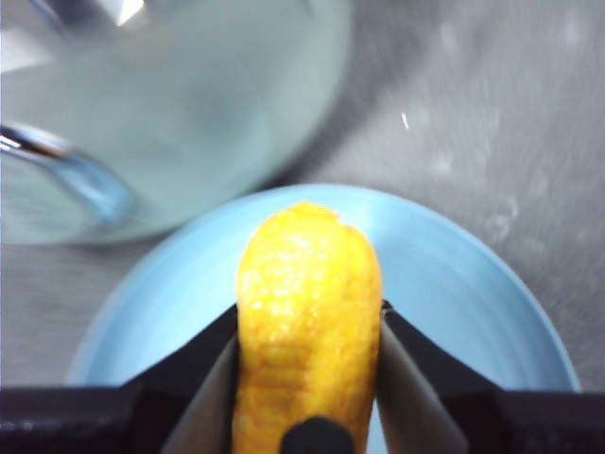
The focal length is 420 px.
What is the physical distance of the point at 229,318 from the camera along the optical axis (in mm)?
103

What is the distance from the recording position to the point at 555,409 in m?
0.08

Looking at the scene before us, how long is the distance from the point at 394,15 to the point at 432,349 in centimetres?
25.5

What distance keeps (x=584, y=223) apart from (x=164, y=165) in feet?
0.66

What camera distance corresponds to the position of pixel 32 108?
0.397 feet

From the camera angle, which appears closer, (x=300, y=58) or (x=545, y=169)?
(x=300, y=58)

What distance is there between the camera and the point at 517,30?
10.57 inches

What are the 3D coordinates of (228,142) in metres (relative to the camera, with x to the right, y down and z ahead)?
(-0.033, -0.033, 0.170)

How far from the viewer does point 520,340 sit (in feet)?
0.59

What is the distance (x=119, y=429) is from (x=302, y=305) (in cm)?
4.3

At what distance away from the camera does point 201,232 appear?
20.2 cm

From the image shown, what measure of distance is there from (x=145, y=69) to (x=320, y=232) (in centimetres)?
7.5

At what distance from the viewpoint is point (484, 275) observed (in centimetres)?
18.8

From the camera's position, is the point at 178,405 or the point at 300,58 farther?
the point at 300,58

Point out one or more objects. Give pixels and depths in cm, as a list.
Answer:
- corn [308,331]: 9.1 cm
- blurred steamer wall [170,104]: 14.1 cm
- plate [454,285]: 19.5 cm

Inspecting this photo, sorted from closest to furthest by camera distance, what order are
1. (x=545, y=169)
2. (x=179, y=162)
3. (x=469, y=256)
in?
1. (x=179, y=162)
2. (x=469, y=256)
3. (x=545, y=169)

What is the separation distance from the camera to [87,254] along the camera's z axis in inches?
8.99

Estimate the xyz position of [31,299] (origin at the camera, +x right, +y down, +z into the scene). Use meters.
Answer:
(-0.143, 0.038, 0.220)
